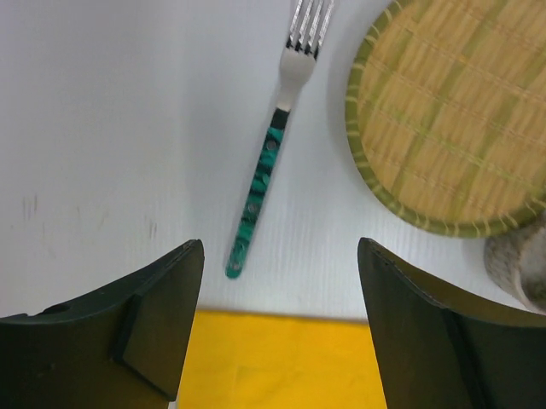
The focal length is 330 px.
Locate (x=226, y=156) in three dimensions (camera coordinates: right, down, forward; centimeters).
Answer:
(-3.7, -3.5, 24.2)

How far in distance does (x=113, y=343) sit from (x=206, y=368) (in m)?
0.220

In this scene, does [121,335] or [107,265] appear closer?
[121,335]

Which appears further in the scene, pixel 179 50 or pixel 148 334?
pixel 179 50

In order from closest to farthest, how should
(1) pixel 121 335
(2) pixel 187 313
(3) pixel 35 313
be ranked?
(1) pixel 121 335 → (2) pixel 187 313 → (3) pixel 35 313

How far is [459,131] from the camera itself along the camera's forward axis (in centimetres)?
23.5

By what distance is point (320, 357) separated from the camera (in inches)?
10.42

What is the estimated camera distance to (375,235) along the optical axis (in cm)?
25.1

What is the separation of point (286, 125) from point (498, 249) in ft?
0.587

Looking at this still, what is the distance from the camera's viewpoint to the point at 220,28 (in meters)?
0.230

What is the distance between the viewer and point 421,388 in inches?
3.22

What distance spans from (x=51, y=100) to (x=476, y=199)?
0.312 metres

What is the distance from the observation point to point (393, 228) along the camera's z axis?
0.822 ft

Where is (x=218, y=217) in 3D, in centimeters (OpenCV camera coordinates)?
(-4.4, 0.9, 24.9)

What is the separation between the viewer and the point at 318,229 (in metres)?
0.250

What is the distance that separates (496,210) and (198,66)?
9.20 inches

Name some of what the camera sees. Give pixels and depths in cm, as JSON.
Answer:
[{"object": "fork", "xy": [264, 170], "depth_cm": 23.9}]

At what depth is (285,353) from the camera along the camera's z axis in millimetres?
264
